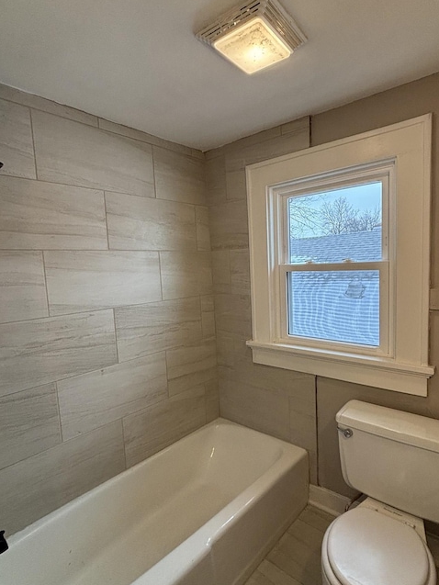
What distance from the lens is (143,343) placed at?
190 centimetres

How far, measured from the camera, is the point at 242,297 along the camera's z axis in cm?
210

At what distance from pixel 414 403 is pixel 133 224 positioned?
1.74 metres

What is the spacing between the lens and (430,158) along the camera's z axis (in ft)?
4.28

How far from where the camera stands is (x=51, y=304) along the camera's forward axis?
1548 millimetres

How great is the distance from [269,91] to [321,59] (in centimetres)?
29

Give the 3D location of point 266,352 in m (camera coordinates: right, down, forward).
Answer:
(0.31, 0.38, 1.99)

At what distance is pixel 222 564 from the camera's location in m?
1.32

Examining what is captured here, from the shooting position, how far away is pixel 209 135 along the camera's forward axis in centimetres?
195

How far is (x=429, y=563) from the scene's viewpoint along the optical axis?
1.02 metres

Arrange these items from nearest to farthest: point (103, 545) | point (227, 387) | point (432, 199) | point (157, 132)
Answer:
point (432, 199)
point (103, 545)
point (157, 132)
point (227, 387)

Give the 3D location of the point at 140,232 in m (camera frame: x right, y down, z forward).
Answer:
(-0.45, -0.34, 1.88)

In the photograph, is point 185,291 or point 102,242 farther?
point 185,291

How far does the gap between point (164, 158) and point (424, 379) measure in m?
1.88

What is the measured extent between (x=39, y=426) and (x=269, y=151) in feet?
6.12

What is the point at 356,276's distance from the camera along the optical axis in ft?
5.41

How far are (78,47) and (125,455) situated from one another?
6.22 ft

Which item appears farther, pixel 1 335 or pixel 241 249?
pixel 241 249

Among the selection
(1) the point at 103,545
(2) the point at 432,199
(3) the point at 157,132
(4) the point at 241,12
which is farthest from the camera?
(3) the point at 157,132

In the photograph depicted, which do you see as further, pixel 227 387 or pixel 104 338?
pixel 227 387

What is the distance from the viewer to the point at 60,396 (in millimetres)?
1577

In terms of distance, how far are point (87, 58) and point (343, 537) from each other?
2.06 metres

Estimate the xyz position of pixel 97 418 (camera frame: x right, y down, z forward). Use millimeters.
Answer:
(-631, 665, 1702)
